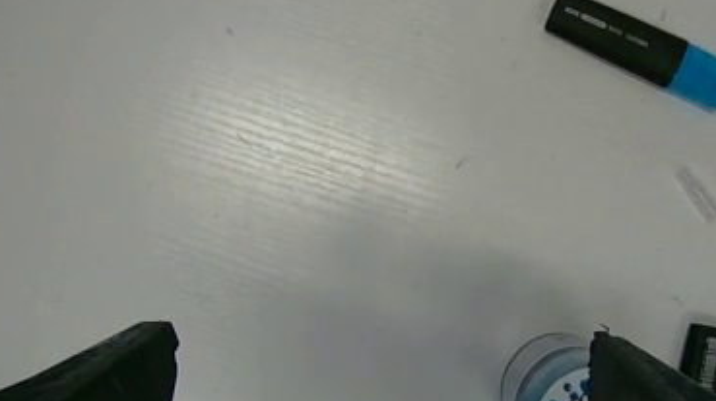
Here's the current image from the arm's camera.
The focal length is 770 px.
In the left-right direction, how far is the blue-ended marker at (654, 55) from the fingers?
right by 13.4cm
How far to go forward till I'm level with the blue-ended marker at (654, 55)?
about 25.6cm
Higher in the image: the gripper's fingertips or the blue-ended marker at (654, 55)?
the blue-ended marker at (654, 55)
